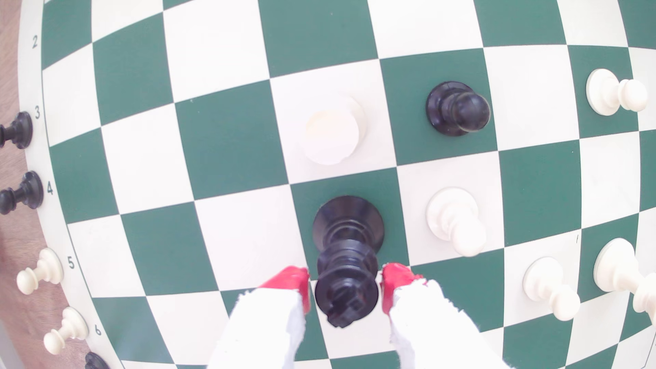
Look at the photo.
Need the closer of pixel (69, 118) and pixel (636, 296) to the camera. pixel (636, 296)
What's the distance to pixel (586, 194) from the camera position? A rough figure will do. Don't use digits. six inches
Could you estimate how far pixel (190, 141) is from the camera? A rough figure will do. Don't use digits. six inches
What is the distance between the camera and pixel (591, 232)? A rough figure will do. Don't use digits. six inches
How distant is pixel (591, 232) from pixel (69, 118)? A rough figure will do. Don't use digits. nine inches
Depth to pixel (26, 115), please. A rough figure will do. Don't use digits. five inches
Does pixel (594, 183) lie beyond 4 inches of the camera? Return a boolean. true
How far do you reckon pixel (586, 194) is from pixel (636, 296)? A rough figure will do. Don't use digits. two inches
